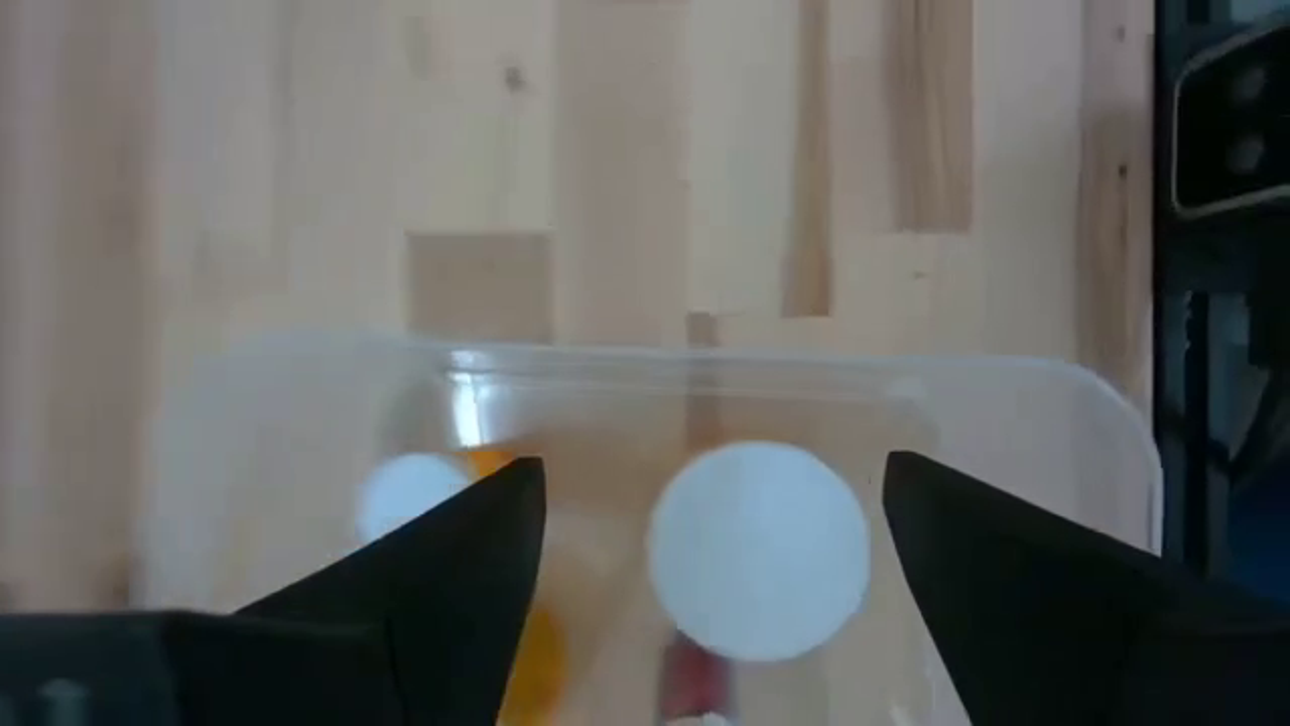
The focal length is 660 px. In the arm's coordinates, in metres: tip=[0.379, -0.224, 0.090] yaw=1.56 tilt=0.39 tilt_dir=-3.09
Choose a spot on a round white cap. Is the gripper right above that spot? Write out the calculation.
Round white cap: at (760, 549)
Where the gripper would land: (705, 471)
Error right in the picture ≈ 0.011 m
Error up in the picture ≈ -0.016 m
Picture right, in the arm's axes = (cos(yaw), sin(yaw)) = (cos(1.56), sin(1.56)) = (0.011, 1.000)
Picture up, in the arm's axes = (-sin(yaw), cos(yaw)) = (-1.000, 0.011)
Move = error right × picture right + error up × picture up = 0.011 × (0.011, 1.000) + (-0.016) × (-1.000, 0.011) = (0.016, 0.011) m
Goal = tip + move = (0.379, -0.224) + (0.016, 0.011) = (0.395, -0.213) m
Distance to move = √(0.016² + 0.011²) = 0.019 m
Lined up (within 0.02 m)? 0.019 < 0.02, so yes
